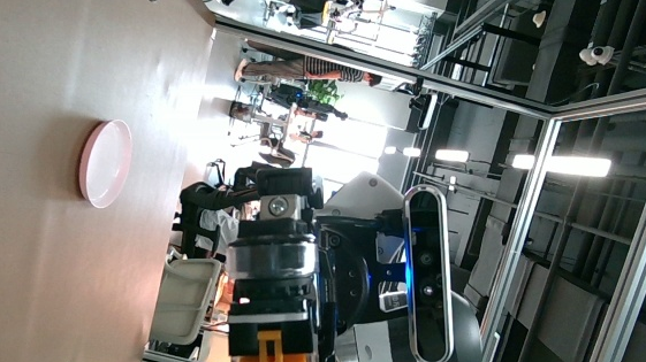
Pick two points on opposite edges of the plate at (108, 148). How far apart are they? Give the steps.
True size: about 16.8 cm
Edges: (99, 207), (111, 121)
Size in the image = sqrt((111 - 99)^2 + (207 - 121)^2) = 87 px
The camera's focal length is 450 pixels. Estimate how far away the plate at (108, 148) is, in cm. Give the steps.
Distance = focal length * true size / size in the image = 450 * 16.8 / 87 = 86.9 cm
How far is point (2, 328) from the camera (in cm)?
69.9
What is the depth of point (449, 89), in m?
1.41
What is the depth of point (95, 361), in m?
1.11
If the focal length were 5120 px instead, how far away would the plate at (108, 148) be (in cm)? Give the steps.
Distance = focal length * true size / size in the image = 5120 * 16.8 / 87 = 988.7 cm
